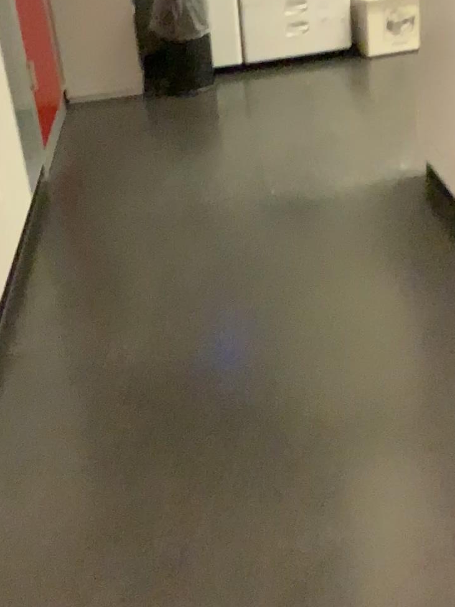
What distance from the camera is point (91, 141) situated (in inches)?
181

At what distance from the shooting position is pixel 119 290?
10.5ft

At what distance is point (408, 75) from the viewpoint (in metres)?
4.98

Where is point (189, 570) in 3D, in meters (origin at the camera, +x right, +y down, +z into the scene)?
(-0.08, 0.54, 2.01)

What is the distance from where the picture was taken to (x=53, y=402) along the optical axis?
8.65 feet

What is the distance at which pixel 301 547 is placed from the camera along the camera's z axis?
6.72 feet

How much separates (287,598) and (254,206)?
202cm

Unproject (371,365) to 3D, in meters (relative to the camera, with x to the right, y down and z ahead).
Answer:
(0.38, 0.16, 2.65)

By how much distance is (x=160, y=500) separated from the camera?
2.23 meters

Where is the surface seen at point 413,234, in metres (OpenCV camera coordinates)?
(0.62, -0.23, 3.36)

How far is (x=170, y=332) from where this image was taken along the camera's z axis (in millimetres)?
2905

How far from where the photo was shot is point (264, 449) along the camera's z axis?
2.36 metres

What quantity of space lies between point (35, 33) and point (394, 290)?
8.10 ft

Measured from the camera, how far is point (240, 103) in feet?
16.2
